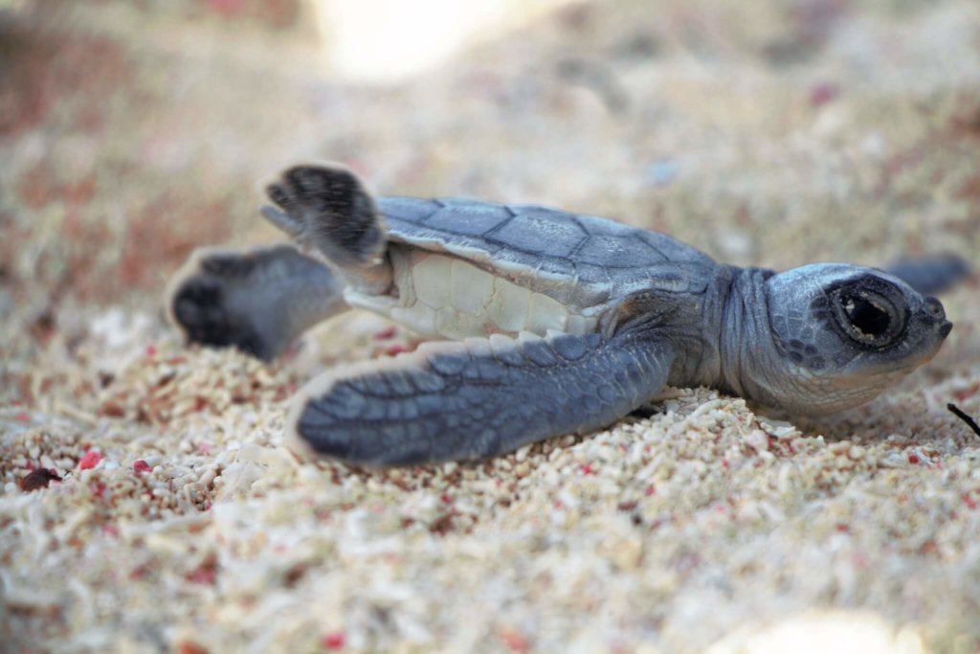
Seen from the camera, of the spot at column 662, row 463 and the spot at column 247, row 379 the further one is the spot at column 247, row 379.
Judging by eye, the sea turtle hatchling located at column 538, row 319 is 0.128 metres from the camera.
The z-distance from the camera to the spot at column 492, row 271 is 0.128 metres.
The sea turtle hatchling located at column 538, row 319 and the spot at column 247, row 379 are 0.044 metres apart.
Seen from the camera, the spot at column 393, row 394 lies at a depth of 0.110 metres.
The spot at column 393, row 394 and the spot at column 492, row 271 sit about 0.025 metres from each other.
